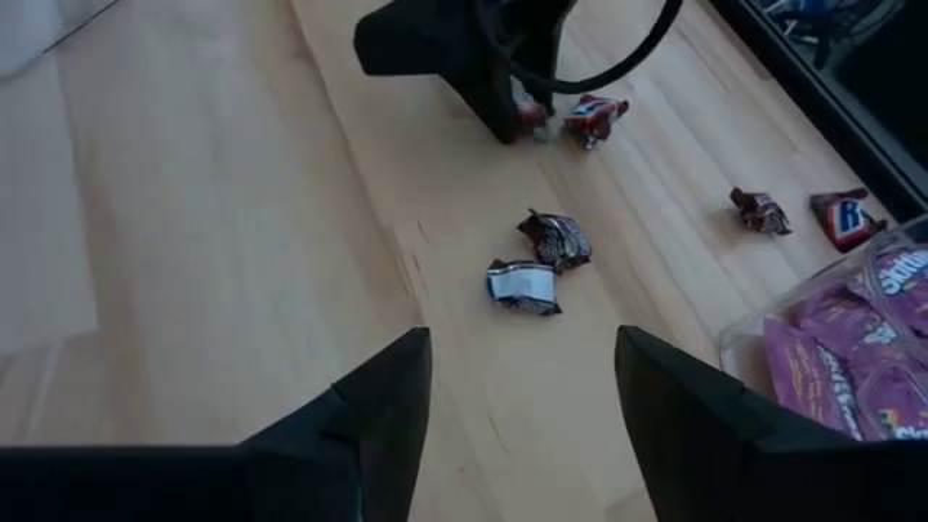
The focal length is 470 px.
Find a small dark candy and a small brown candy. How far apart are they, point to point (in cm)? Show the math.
Small dark candy: at (553, 231), depth ≈ 26.2 cm
Small brown candy: at (761, 212), depth ≈ 30.6 cm
Offset in the image plane ≈ 14.6 cm
Depth offset = 30.6 - 26.2 = 4.4 cm
Straight-line distance = √(offset in the image plane² + depth offset²) = √(14.6² + 4.4²) = 15.2 cm
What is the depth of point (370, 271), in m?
0.251
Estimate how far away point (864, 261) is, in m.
0.287
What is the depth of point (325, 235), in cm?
25.5
